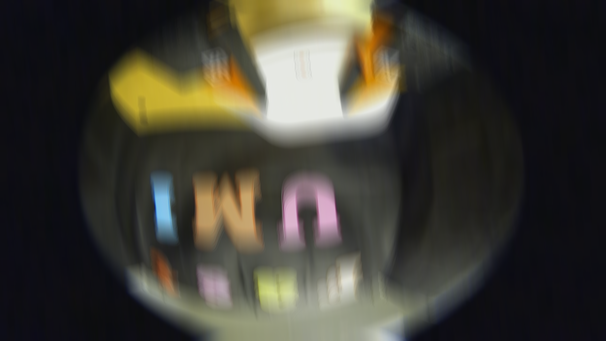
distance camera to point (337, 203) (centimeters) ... 69.4
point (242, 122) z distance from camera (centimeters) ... 65.0
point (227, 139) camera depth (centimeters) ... 61.7
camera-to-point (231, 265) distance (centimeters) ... 49.9
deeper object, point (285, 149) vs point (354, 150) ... point (354, 150)
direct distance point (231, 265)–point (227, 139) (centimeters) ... 67.2
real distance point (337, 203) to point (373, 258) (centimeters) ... 51.8
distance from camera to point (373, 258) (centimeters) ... 69.1
